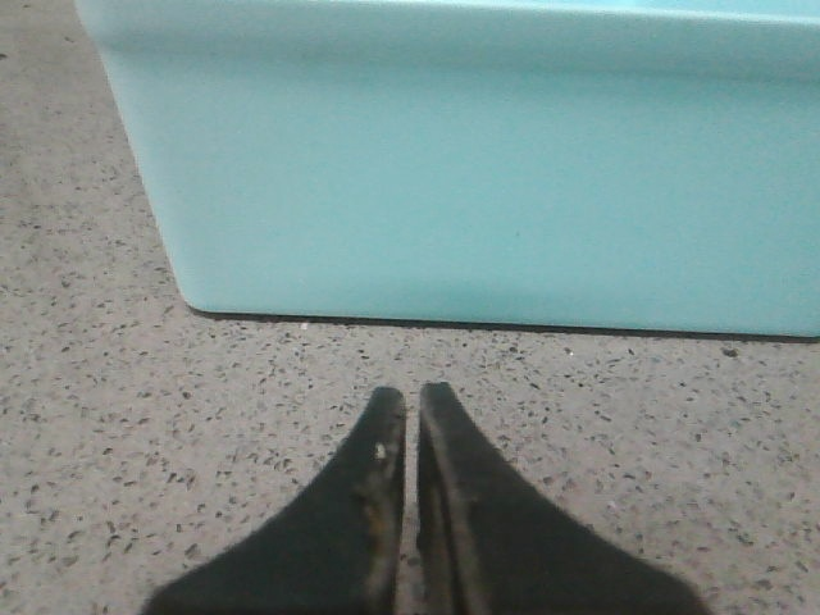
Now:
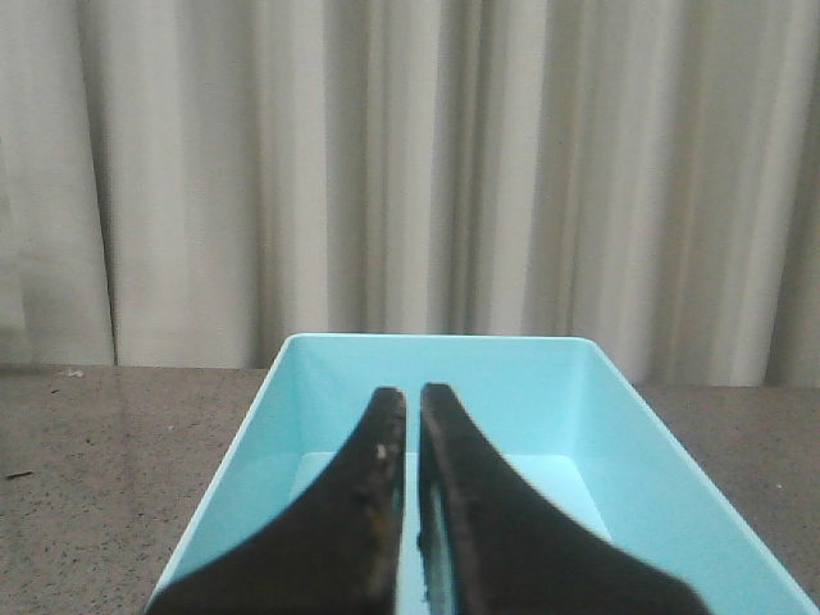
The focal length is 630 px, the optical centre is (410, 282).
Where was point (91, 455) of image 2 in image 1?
[74, 47]
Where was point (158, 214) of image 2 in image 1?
out of view
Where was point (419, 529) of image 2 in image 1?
moved
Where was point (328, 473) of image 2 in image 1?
on the gripper
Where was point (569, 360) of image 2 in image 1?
out of view
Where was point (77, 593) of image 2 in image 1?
[64, 135]
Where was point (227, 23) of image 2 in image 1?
out of view
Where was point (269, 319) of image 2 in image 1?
out of view
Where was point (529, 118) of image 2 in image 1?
out of view
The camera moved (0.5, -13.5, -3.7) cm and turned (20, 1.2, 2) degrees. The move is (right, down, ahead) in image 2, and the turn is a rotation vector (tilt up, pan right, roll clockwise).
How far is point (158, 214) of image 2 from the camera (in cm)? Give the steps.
Match in image 1: out of view, so can't triangulate
Estimated depth ≈ 65.3 cm
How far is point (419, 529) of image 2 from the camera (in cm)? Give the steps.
Match in image 1: it moved, so can't triangulate
Estimated depth ≈ 10.7 cm
